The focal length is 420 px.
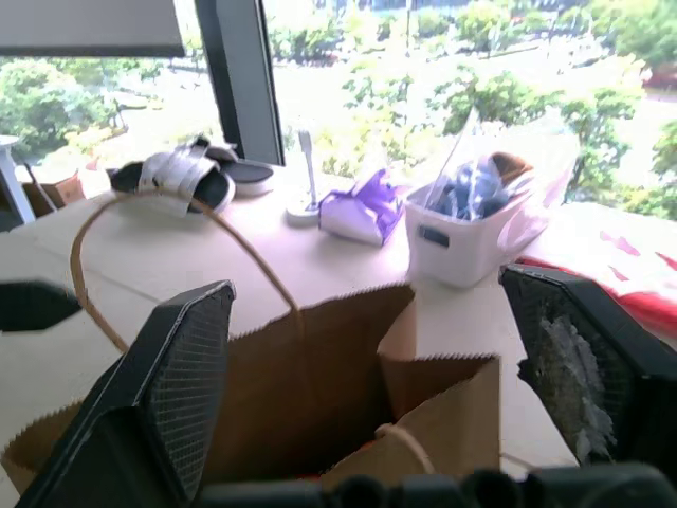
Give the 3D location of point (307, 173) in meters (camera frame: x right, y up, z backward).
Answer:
(-0.039, 0.122, -0.635)

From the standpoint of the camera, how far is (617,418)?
6.2 centimetres

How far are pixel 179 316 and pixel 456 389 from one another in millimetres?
124

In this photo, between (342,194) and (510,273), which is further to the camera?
(342,194)

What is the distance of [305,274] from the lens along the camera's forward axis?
1.676 ft

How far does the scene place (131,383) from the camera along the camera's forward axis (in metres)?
0.063

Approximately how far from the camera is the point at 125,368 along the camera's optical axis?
66 mm

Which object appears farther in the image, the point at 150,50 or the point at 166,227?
the point at 150,50

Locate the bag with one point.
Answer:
(318, 391)

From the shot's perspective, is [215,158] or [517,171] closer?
[517,171]

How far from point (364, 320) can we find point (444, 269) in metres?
0.240

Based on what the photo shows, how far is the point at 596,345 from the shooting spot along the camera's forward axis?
0.066 metres

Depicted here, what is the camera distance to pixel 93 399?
2.39 inches

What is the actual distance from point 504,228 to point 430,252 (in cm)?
8.5

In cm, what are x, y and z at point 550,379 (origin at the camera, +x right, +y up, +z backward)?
(4.1, -2.4, -7.9)

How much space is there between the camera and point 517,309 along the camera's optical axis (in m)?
0.093

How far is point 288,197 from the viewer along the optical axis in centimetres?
70.2
